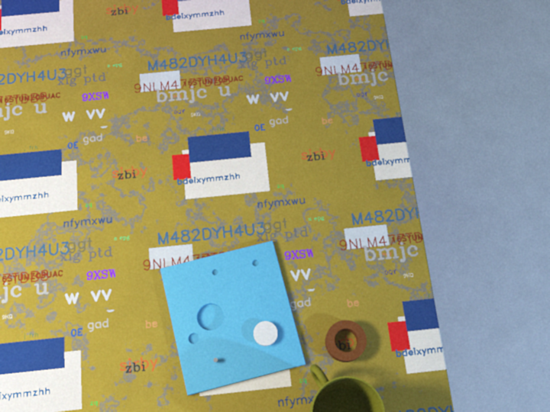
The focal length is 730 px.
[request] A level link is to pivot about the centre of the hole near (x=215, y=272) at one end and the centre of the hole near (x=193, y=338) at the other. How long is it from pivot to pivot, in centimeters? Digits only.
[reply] 10
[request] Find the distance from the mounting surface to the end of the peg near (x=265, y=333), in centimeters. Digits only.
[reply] 1
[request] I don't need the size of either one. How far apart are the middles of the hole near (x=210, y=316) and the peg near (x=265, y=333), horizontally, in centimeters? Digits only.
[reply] 8
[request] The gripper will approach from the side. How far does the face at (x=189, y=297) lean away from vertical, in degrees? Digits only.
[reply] 90
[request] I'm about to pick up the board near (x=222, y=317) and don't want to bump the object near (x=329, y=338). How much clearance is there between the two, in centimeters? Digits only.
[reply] 3
